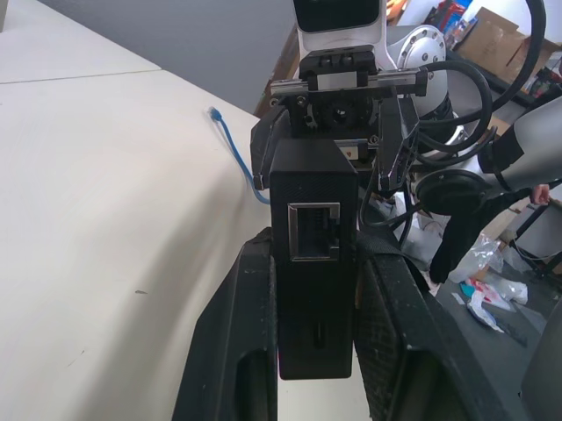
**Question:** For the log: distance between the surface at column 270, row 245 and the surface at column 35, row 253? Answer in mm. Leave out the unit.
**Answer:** 165

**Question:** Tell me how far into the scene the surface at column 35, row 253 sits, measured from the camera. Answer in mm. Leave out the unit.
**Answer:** 186

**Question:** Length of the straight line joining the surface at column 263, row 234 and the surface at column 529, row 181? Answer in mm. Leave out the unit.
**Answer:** 320

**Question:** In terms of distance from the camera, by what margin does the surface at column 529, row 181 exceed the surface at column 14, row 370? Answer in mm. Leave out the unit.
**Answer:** 174

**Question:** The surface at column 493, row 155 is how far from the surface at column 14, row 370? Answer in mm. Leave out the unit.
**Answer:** 379

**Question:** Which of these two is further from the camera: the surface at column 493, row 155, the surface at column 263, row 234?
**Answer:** surface at column 493, row 155

